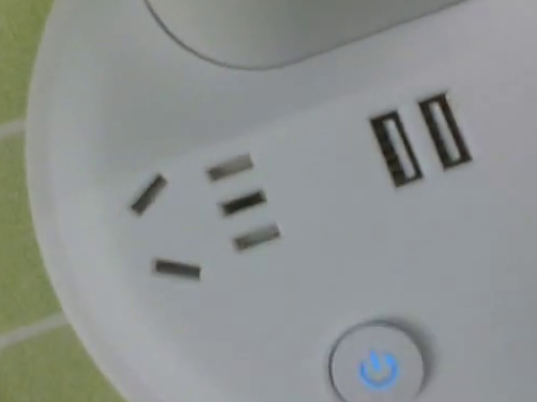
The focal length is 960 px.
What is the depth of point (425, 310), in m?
0.155
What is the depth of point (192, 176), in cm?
15.6
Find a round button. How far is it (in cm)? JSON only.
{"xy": [377, 356], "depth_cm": 15.4}
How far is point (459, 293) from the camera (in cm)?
15.6
